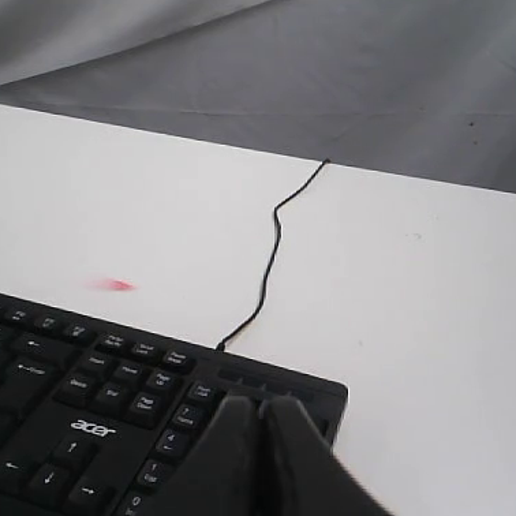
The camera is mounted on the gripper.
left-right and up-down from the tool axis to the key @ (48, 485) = 8.8 centimeters to the left / 10.7 centimeters down
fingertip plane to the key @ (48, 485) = 14.6 centimeters
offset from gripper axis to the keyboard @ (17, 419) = 11.2 centimeters to the left / 9.7 centimeters down
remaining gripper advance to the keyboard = 18.3 centimeters
